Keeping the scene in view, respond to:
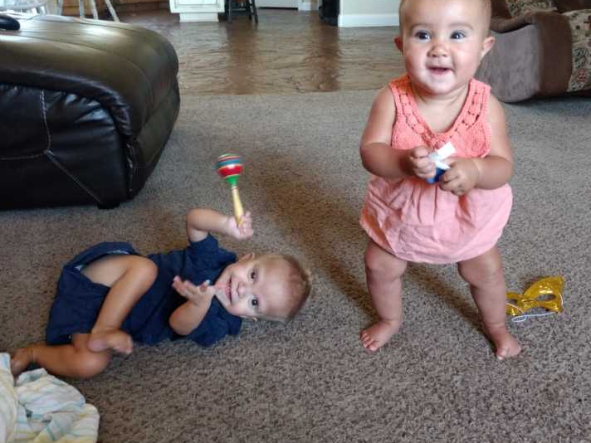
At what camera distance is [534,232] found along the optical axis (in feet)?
4.42

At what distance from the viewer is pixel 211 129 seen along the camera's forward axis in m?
2.26

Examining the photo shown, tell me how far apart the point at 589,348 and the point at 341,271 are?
0.54 m

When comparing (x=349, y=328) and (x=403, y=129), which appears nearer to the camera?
(x=403, y=129)

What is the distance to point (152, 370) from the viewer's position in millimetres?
946

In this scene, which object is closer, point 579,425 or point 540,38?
point 579,425

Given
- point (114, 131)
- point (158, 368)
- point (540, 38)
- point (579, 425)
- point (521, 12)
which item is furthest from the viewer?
point (521, 12)

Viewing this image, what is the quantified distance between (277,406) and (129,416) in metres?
0.23

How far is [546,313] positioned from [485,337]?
16 centimetres

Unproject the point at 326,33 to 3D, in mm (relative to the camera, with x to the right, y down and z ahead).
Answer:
(311, -1875, 5122)

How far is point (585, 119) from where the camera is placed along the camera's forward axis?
7.41 ft

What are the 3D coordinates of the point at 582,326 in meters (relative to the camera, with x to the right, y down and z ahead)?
(0.56, 0.21, 1.01)

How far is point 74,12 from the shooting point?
6.79m

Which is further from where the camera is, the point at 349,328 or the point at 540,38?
the point at 540,38

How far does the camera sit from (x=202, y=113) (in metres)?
2.50

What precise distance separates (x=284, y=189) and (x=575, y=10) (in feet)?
6.51

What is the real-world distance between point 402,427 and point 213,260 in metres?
0.45

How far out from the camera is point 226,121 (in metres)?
2.36

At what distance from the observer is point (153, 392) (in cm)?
90

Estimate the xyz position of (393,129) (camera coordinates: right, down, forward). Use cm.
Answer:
(17, -16, 88)

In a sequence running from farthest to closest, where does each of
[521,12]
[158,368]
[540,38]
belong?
[521,12] > [540,38] > [158,368]

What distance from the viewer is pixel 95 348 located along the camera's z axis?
0.90m

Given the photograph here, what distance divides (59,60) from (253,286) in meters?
0.86
